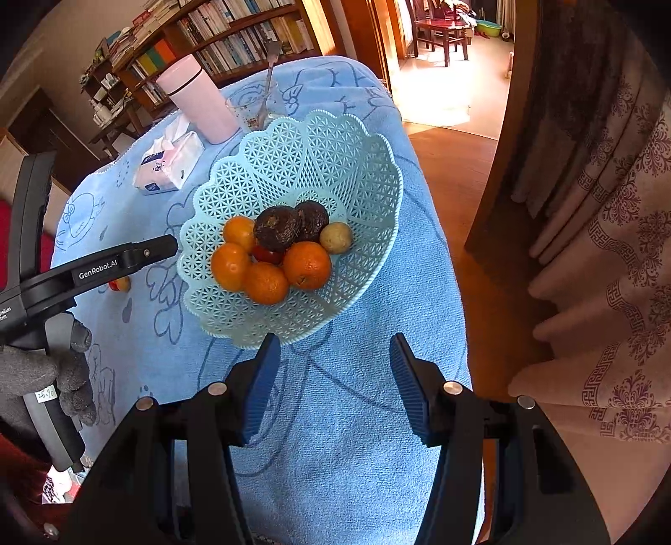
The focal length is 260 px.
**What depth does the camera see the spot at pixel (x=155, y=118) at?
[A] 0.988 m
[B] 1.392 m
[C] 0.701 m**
[B] 1.392 m

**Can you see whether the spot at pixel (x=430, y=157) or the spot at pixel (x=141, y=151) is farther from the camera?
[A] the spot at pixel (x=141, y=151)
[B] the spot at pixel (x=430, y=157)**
[B] the spot at pixel (x=430, y=157)

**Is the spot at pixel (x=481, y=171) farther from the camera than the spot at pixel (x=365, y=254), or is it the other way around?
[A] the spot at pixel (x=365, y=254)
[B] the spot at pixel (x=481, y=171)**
[B] the spot at pixel (x=481, y=171)

